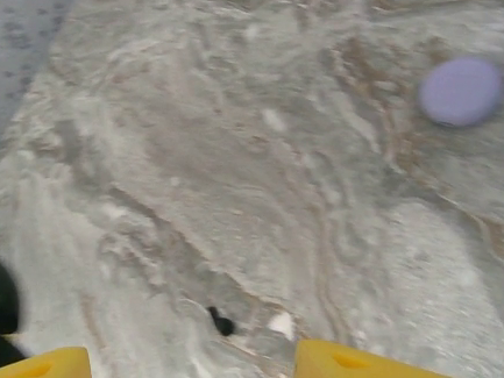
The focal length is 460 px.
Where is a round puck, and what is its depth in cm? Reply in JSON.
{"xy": [461, 92], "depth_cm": 30.6}
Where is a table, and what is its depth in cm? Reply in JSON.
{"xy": [197, 145], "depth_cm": 45.4}
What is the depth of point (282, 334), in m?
0.339
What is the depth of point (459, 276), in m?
0.286
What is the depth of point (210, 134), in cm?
44.9
